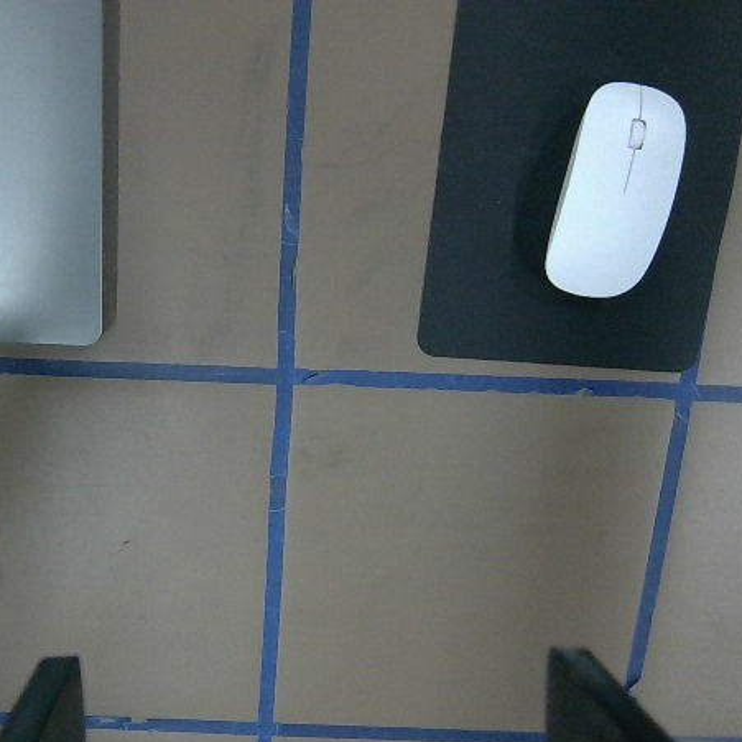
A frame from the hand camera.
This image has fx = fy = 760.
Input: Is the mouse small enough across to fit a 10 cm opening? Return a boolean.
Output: true
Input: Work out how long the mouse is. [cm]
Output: 11.3 cm
